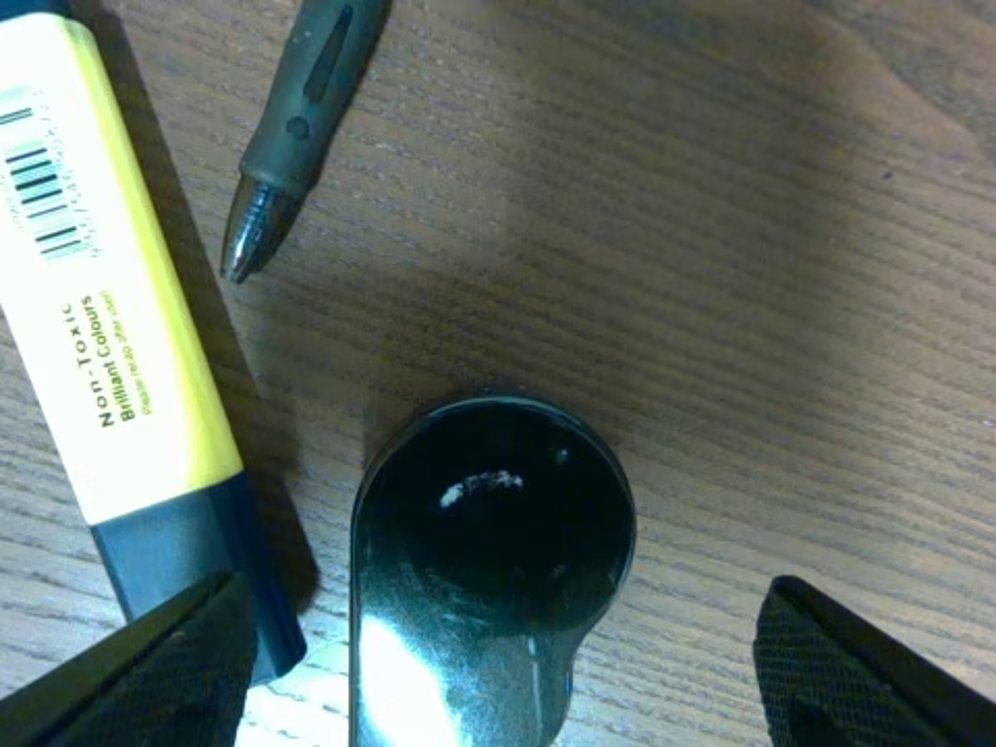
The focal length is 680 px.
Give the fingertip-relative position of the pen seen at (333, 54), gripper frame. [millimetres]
26 millimetres left, then 71 millimetres up, then 47 millimetres forward
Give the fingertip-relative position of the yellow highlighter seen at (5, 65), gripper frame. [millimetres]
71 millimetres left, then 70 millimetres up, then 36 millimetres forward
